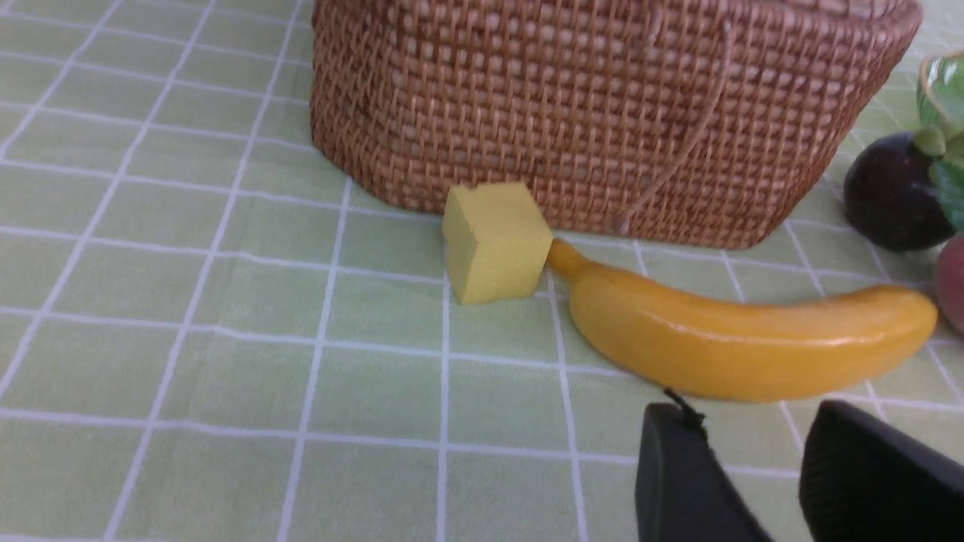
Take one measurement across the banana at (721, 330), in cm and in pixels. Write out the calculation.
True span ~ 14.5 cm
Endpoints: (570, 310), (909, 357)
Span in pixels = sqrt((909 - 570)**2 + (357 - 310)**2) = 342 px
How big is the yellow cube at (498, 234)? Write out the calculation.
True span ~ 4.8 cm
Endpoints: (492, 184), (506, 298)
Span in pixels = sqrt((506 - 492)**2 + (298 - 184)**2) = 115 px
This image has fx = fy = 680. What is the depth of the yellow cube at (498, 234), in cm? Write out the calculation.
Depth = focal length * true span / span in pixels = 680 * 4.8 / 115 = 28.4 cm
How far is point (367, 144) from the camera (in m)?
0.301
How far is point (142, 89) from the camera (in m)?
0.337
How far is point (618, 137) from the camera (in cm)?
29.2
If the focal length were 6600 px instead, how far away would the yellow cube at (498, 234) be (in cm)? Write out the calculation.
Depth = focal length * true span / span in pixels = 6600 * 4.8 / 115 = 275.5 cm
